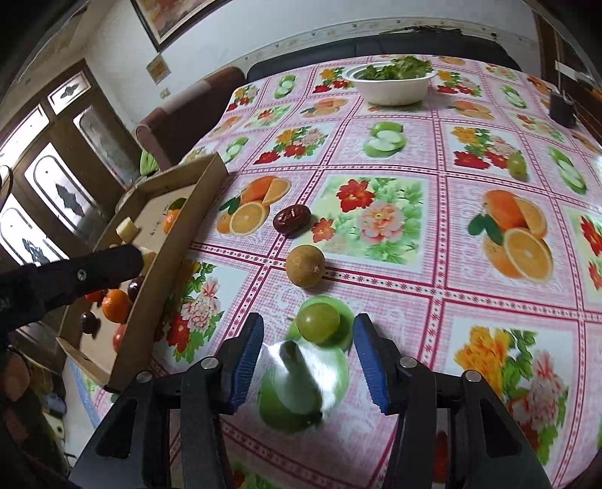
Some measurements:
(1) Looking from the bottom of the picture upward, is the dark red wrinkled date seen earlier than the small smooth green fruit located at (318, 322)?
(1) no
(2) yes
Solution: (1) no
(2) With a gradient filter shading the upper part of the frame, which of the small smooth green fruit located at (318, 322) or the dark red wrinkled date receives heavier shading?
(1) the dark red wrinkled date
(2) the small smooth green fruit
Solution: (1) the dark red wrinkled date
(3) Stretching a string straight from the camera to each, which of the small smooth green fruit located at (318, 322) or the dark red wrinkled date needs more string?
(1) the dark red wrinkled date
(2) the small smooth green fruit
Solution: (1) the dark red wrinkled date
